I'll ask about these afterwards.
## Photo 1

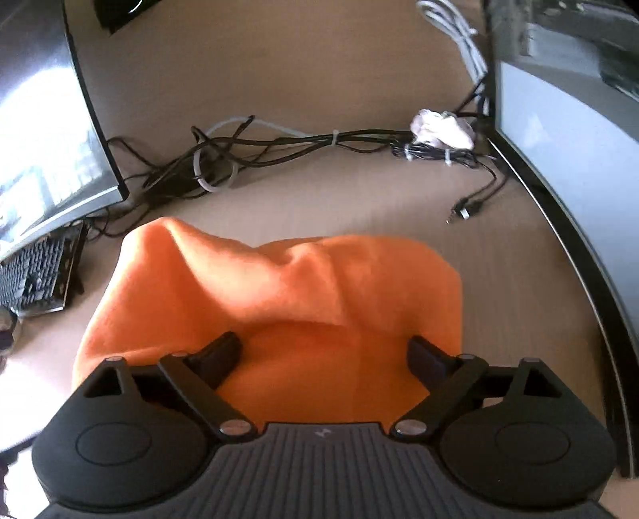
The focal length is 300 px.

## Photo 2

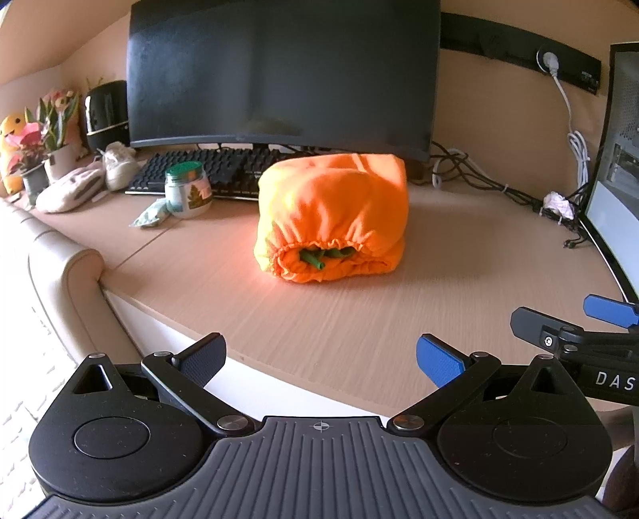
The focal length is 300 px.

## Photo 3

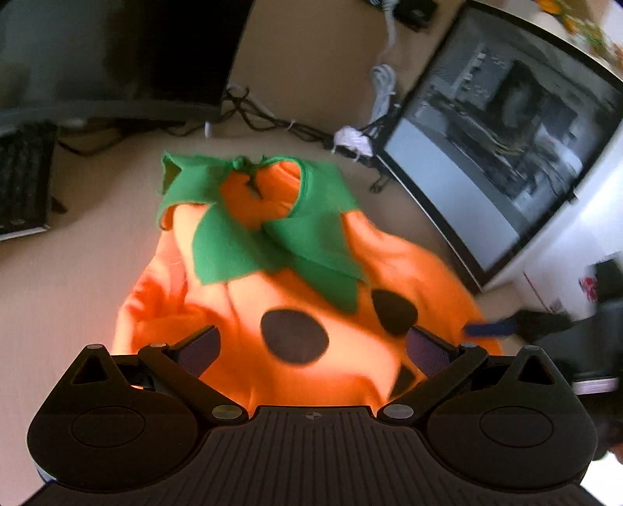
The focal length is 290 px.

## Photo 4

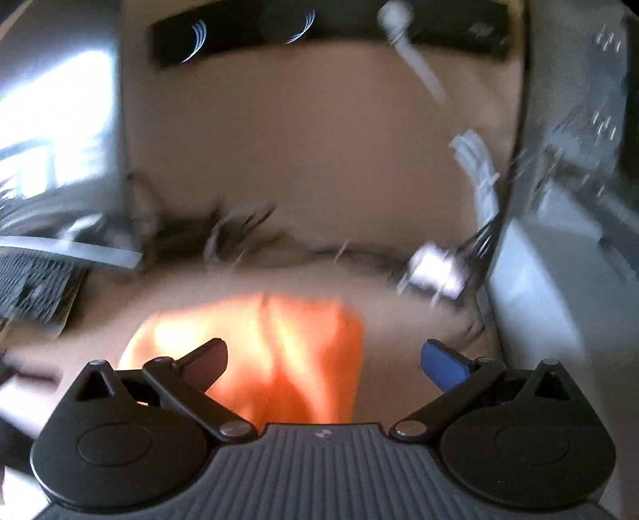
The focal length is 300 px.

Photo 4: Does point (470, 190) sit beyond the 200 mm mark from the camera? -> yes
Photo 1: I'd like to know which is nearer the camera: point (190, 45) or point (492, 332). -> point (492, 332)
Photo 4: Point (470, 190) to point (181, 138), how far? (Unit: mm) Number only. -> 454
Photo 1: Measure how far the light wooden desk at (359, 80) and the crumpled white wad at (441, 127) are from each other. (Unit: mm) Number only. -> 128
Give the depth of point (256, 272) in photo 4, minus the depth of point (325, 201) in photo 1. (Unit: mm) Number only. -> 76
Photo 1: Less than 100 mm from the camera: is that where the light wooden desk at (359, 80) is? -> no
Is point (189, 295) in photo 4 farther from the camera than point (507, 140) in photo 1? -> yes
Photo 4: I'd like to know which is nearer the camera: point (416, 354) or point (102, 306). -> point (416, 354)
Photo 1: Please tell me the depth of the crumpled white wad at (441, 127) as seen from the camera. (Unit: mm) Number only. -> 280
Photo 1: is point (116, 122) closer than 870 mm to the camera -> yes
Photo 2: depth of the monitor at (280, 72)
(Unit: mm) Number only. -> 423
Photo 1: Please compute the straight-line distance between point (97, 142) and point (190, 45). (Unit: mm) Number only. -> 204
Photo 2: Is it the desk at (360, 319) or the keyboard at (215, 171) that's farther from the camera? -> keyboard
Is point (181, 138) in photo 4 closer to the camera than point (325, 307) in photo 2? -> no
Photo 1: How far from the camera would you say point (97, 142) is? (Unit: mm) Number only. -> 198
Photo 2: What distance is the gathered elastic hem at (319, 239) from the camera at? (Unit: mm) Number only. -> 306
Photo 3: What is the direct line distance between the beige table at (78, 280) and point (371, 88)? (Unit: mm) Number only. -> 597
